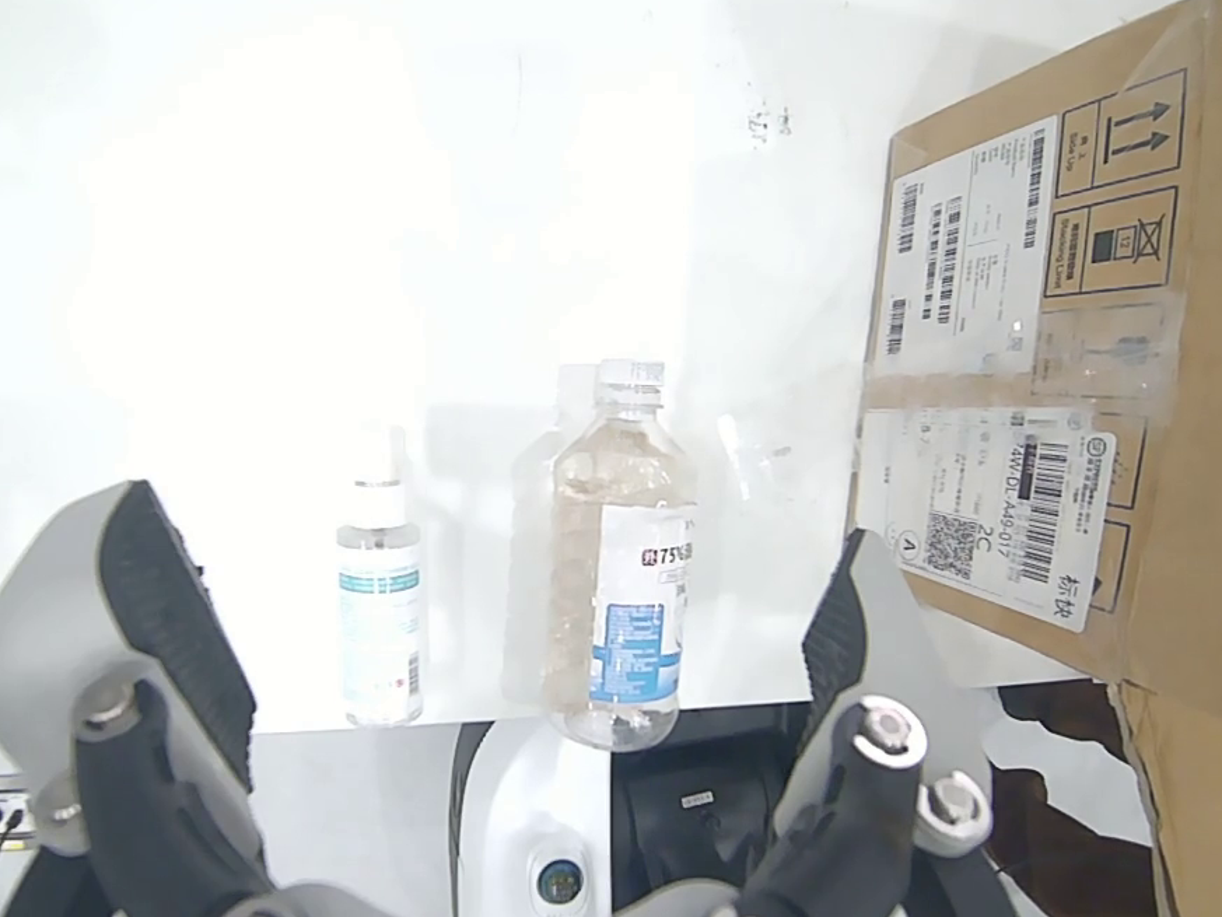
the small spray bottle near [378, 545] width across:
0.037 m
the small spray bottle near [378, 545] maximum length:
0.140 m
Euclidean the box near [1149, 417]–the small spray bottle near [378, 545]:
0.294 m
